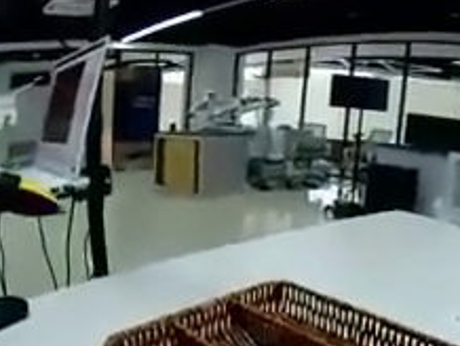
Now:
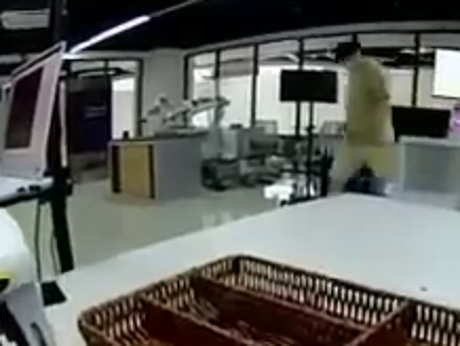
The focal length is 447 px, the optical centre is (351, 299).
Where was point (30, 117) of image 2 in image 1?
[70, 110]
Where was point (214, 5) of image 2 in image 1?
[267, 4]
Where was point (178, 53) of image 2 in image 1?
[229, 50]
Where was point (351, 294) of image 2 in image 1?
[400, 337]
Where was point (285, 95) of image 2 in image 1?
[335, 100]
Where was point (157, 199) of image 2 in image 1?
[200, 194]
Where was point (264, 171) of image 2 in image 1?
[310, 175]
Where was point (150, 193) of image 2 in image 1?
[194, 187]
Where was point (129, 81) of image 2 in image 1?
[179, 74]
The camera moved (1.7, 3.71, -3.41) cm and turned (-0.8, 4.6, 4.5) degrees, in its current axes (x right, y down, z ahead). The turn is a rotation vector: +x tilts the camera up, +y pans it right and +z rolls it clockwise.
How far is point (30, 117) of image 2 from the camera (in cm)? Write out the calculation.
In image 1: (70, 110)
Lens distortion: too large to triangulate
Estimated depth ≈ 62.7 cm
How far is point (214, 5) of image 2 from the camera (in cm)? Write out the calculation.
In image 1: (267, 4)
Lens distortion: too large to triangulate
Estimated depth ≈ 496.7 cm
